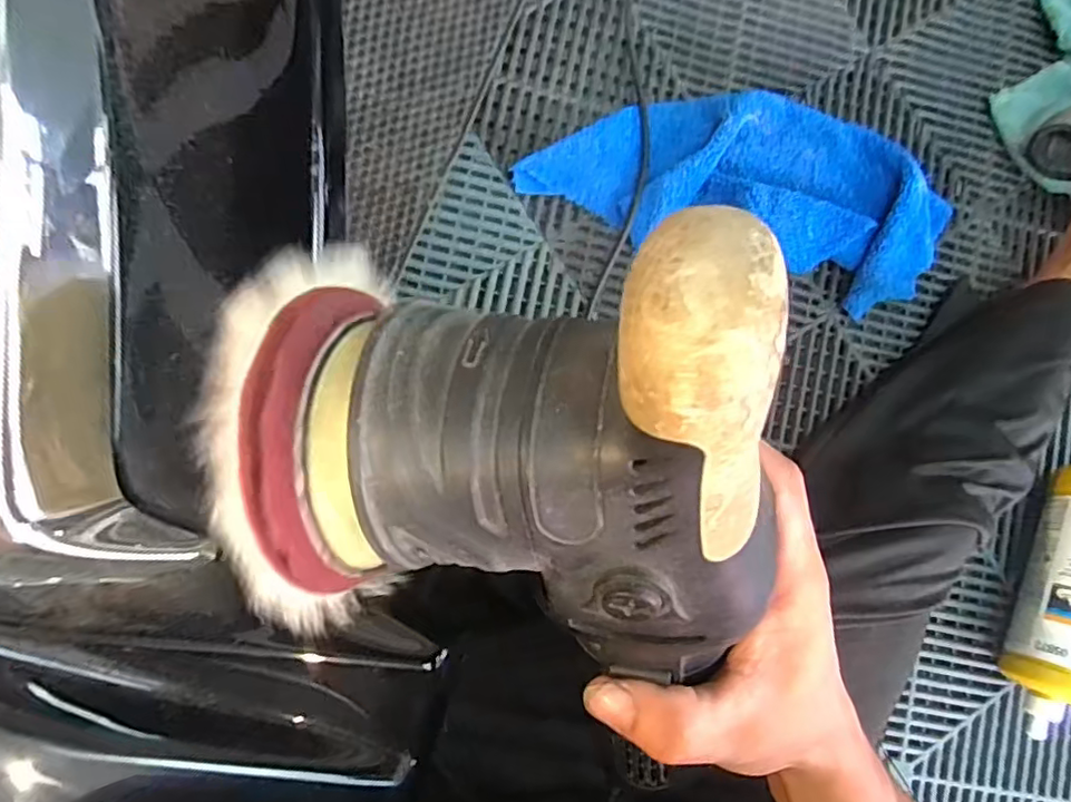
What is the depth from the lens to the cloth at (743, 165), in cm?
62.7
